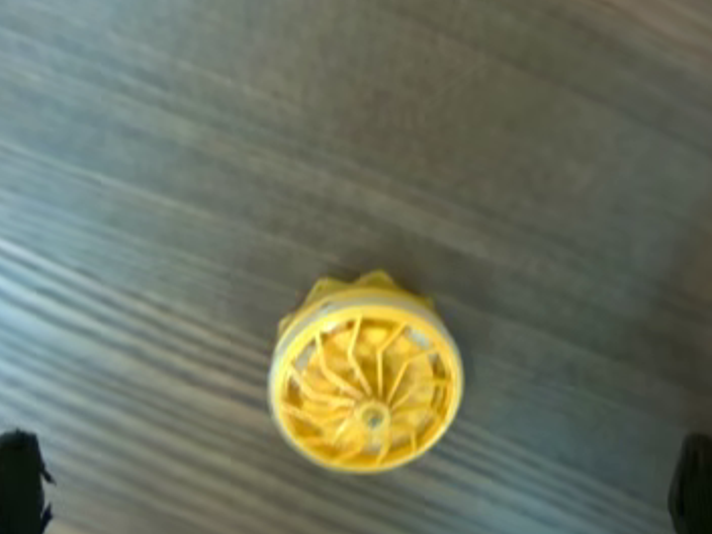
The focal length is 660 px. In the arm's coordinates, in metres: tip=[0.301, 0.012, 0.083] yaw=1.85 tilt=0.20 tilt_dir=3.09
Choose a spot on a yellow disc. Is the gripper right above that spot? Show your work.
Yellow disc: at (367, 371)
Where the gripper would land: (338, 282)
Error right in the image ≈ 0.007 m
Error up in the image ≈ -0.021 m
Image right, in the arm's axes = (cos(yaw), sin(yaw)) = (cos(1.85), sin(1.85)) = (-0.276, 0.961)
Image up, in the arm's axes = (-sin(yaw), cos(yaw)) = (-0.961, -0.276)
Move = error right * image right + error up * image up = 0.007 * (-0.276, 0.961) + (-0.021) * (-0.961, -0.276) = (0.018, 0.013) m
Target = tip + move = (0.301, 0.012) + (0.018, 0.013) = (0.319, 0.025) m
Distance to move = sqrt(0.018^2 + 0.013^2) = 0.022 m
Lined up (within 0.02 m)? 0.022 >= 0.02, so no
